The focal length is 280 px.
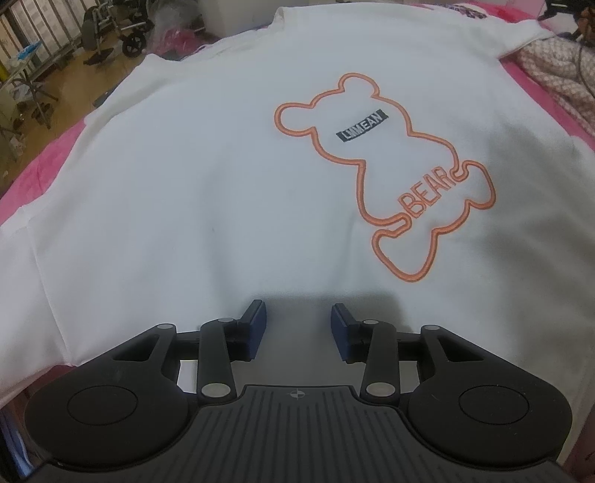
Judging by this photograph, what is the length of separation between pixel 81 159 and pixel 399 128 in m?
0.264

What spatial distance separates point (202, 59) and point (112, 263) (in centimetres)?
21.4

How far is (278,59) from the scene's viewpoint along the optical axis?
21.7cm

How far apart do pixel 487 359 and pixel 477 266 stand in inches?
4.36

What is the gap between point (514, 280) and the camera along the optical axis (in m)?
0.150

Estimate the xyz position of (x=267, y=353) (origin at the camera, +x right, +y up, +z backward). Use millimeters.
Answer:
(-18, -58, -141)

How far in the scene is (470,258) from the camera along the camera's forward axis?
157 mm

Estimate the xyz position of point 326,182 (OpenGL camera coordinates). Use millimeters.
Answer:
(17, 40, -172)

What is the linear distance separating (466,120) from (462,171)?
68mm

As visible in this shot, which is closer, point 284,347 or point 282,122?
point 284,347

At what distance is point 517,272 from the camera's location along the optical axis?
5.97 inches

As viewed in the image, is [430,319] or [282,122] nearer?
[430,319]

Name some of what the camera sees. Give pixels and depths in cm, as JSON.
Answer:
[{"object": "white sweatshirt", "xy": [193, 186], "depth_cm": 16.7}]

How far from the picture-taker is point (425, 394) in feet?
0.183

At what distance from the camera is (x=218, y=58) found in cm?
22.1

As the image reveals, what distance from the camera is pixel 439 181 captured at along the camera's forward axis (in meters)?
0.178

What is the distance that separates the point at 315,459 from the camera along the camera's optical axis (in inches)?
1.60

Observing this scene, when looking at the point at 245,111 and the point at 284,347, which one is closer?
the point at 284,347
